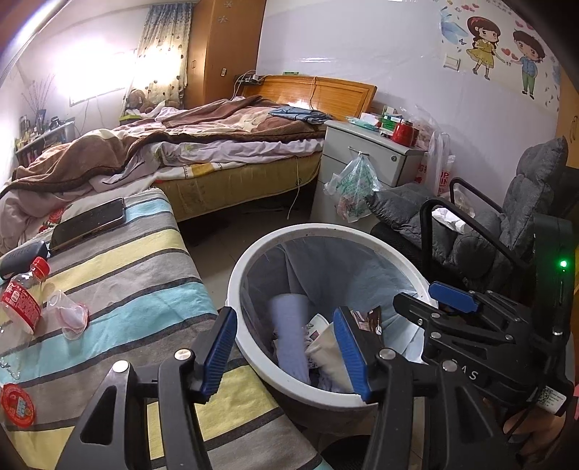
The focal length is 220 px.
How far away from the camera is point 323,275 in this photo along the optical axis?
33.9 centimetres

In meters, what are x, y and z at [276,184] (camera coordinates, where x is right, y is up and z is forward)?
(-0.045, 0.295, 0.916)

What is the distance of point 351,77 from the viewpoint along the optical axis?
1.059 metres

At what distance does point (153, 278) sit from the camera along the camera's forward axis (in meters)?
0.201

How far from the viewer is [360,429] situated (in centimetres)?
20.5

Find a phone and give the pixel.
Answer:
[90,222]

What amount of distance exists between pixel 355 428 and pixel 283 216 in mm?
1078

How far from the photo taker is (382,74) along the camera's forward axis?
898 millimetres

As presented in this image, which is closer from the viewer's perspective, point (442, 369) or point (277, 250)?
point (442, 369)

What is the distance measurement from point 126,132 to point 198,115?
781 millimetres

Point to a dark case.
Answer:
(21, 255)

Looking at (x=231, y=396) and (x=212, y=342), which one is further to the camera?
(x=231, y=396)

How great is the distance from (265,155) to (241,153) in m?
0.100

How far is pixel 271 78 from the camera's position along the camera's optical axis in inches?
57.57

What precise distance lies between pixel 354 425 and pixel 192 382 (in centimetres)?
23.9

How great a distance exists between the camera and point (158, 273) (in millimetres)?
207

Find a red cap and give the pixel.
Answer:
[40,267]

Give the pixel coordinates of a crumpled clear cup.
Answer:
[69,314]

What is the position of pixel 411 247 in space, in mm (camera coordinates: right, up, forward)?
(306, 14, 487)

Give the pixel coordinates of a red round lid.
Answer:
[16,405]

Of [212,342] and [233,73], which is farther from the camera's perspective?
[233,73]

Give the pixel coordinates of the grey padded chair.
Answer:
(507, 224)

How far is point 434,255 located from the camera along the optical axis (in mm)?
442
